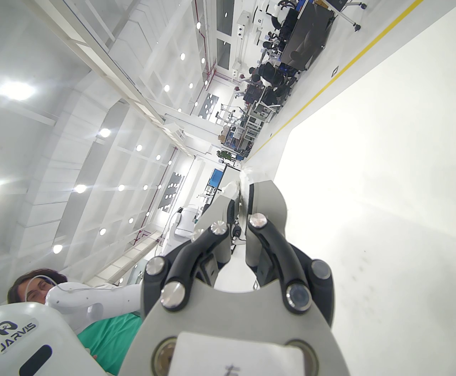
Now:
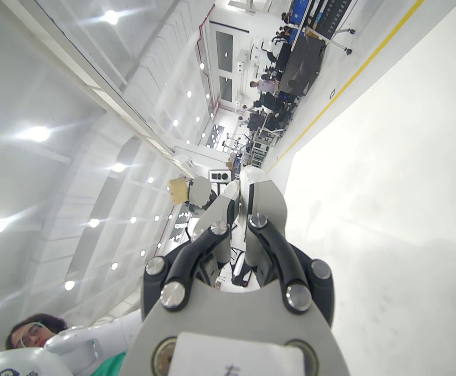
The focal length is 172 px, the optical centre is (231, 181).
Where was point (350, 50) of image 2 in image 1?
[358, 26]
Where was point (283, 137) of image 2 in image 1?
[279, 113]
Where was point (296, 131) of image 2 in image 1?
[292, 108]
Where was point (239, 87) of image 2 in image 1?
[238, 53]
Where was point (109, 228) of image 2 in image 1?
[96, 195]
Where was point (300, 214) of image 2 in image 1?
[290, 189]
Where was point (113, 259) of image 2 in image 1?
[101, 224]
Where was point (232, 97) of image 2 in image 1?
[229, 65]
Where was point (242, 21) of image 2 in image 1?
out of view
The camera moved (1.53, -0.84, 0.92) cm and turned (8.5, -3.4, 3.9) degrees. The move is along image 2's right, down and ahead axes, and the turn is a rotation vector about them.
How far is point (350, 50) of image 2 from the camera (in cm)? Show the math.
In image 1: (358, 26)
Lens distortion: too large to triangulate
Estimated depth: about 208.2 cm
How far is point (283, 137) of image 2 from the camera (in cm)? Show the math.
In image 1: (279, 113)
Lens distortion: small
With the camera's turn undone = (279, 113) rotated by (-8.5, 3.4, -3.9) degrees = (284, 137)
Parallax in x = 284 - 283 = 1 px, too small to triangulate
Estimated depth: about 513.7 cm
